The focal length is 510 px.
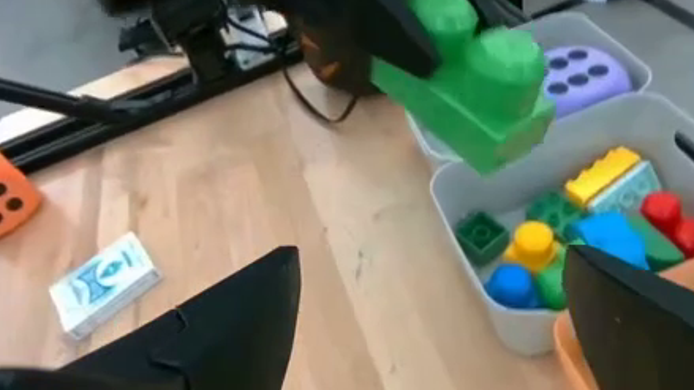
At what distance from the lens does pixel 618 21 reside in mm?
1902

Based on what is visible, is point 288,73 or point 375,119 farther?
point 288,73

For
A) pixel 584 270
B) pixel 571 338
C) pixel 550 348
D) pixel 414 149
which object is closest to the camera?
pixel 584 270

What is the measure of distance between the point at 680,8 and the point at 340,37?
86.55 inches

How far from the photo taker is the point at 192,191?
22.96 inches

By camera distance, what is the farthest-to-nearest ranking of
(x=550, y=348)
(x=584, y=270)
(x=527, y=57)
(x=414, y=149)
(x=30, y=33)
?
(x=30, y=33), (x=414, y=149), (x=550, y=348), (x=527, y=57), (x=584, y=270)

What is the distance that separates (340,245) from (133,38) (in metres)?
2.65

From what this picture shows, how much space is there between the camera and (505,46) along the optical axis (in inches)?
6.64

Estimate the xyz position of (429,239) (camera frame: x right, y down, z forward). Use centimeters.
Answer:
(7.3, 3.9, 44.9)

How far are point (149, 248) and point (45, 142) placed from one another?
0.30m

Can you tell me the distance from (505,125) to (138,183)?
54.0cm

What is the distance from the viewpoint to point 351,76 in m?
0.57

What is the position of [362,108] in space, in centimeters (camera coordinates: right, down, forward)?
(2.0, -10.2, 59.8)

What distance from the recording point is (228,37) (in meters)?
0.71

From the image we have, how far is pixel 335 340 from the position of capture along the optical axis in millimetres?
411

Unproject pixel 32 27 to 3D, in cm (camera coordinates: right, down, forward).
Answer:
(-207.2, -111.1, 345.9)

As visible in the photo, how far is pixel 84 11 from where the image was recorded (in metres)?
3.38

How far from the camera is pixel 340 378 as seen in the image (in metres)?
0.39

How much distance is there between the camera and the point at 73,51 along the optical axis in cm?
300.6

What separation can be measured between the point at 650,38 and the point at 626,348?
6.904 ft

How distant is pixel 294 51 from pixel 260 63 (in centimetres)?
5.0

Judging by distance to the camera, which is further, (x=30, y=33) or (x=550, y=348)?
(x=30, y=33)

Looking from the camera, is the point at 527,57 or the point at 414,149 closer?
the point at 527,57
